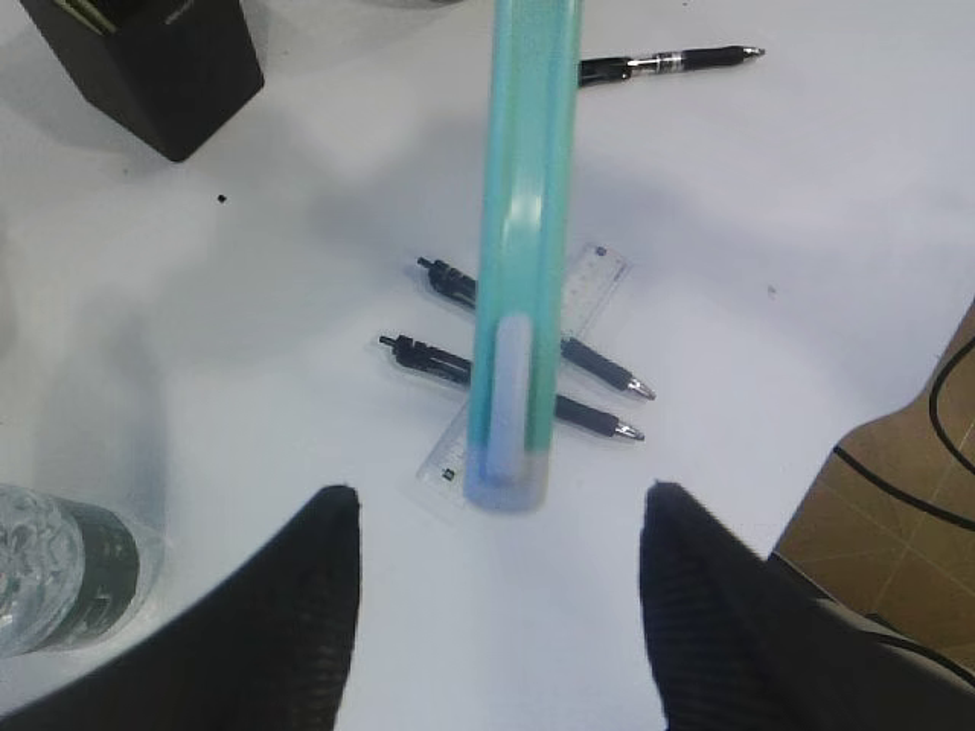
Query: Does the end effector need a leftward or rightward shift to align with the pen holder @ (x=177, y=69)?
Result: Left.
Query: how far do I still have to push forward to be even with the pen holder
Result: 29.7 cm.
Query: For the hand to aim right at the pen holder, up or down according to its camera?
Result: Up.
